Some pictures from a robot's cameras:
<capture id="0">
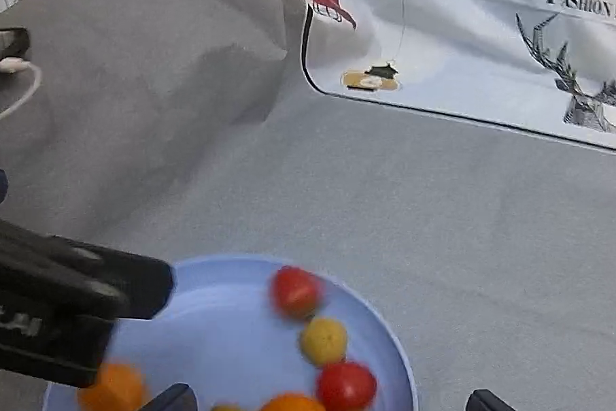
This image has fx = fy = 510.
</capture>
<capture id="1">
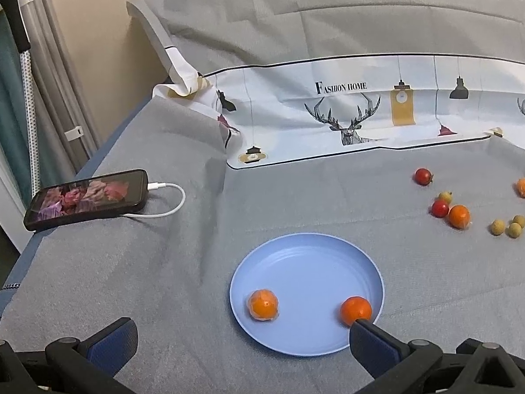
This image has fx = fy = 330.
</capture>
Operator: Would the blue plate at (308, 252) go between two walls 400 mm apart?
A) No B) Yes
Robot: B) Yes
